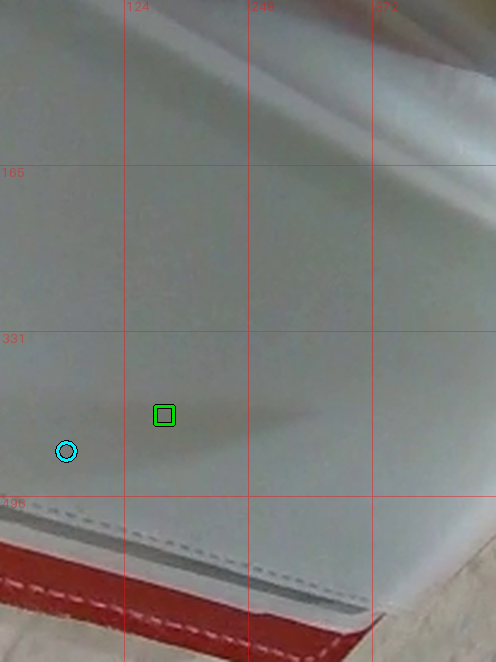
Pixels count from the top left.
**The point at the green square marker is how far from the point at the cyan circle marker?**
1.3 centimetres

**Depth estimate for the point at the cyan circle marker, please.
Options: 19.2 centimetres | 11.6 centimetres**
11.6 centimetres

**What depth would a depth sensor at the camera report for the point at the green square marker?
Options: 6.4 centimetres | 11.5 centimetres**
11.5 centimetres

